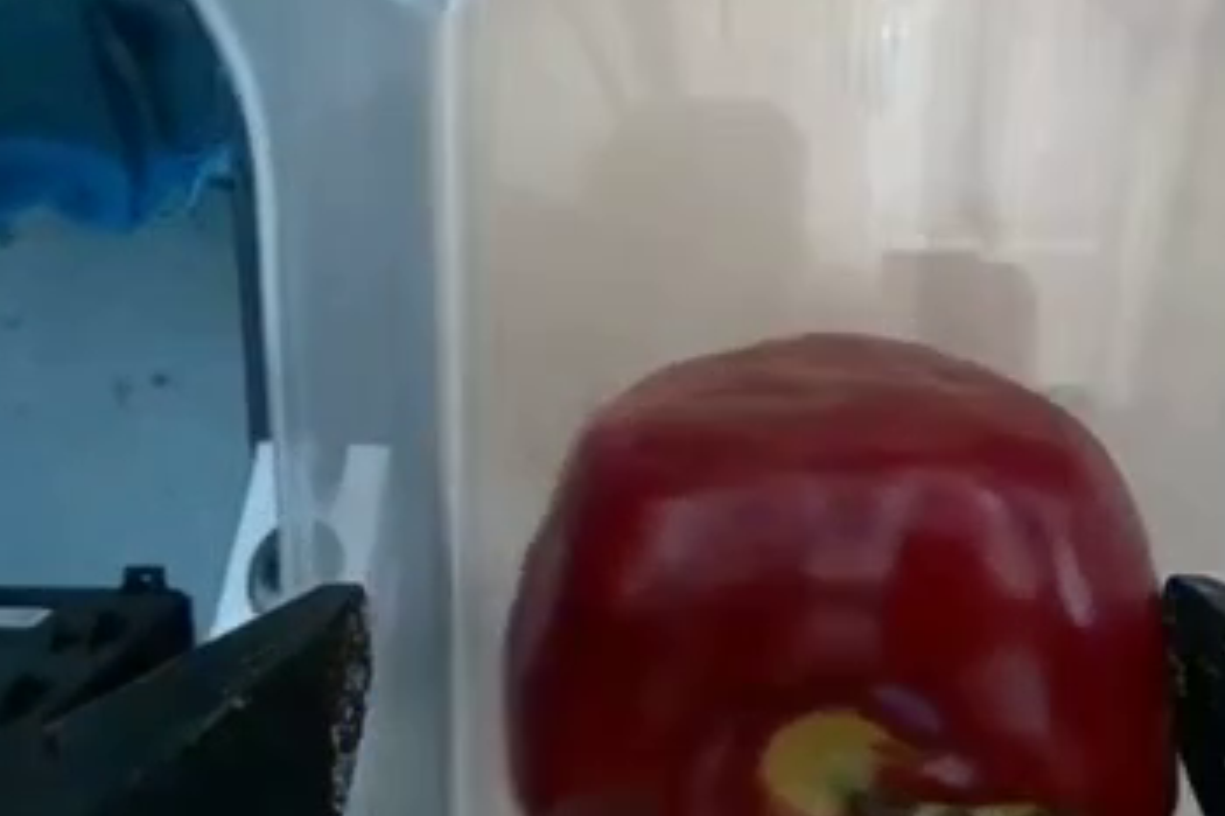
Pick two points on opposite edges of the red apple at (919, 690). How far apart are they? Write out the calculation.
Real span ~ 6.4 cm
Opposite edges: (509, 726), (1164, 669)
Span in the image = sqrt((1164 - 509)**2 + (726 - 669)**2) = 657 px
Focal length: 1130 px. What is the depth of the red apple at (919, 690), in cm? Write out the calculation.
Distance = focal length * real span / span in the image = 1130 * 6.4 / 657 = 11.0 cm
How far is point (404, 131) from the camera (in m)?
0.160
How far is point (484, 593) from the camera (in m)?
0.181
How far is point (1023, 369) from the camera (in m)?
0.168
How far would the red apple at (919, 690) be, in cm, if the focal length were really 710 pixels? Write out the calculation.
Distance = focal length * real span / span in the image = 710 * 6.4 / 657 = 6.9 cm
